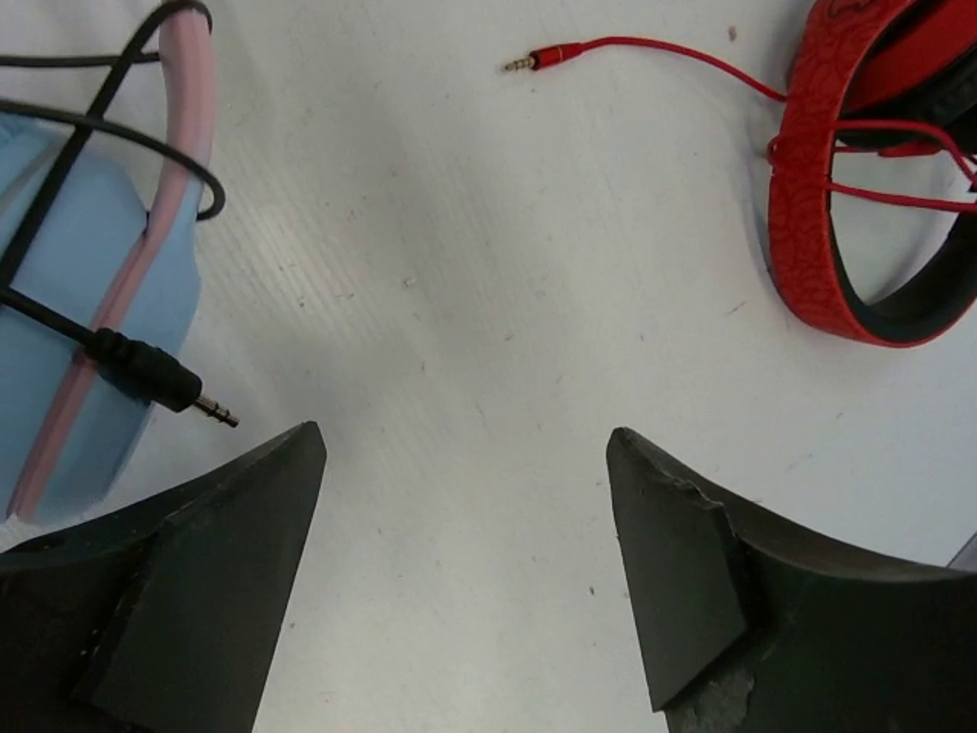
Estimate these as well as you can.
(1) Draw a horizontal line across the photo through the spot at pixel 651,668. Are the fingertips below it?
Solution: no
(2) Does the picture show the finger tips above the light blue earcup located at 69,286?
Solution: no
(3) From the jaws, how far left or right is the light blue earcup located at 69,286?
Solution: left by 75 mm
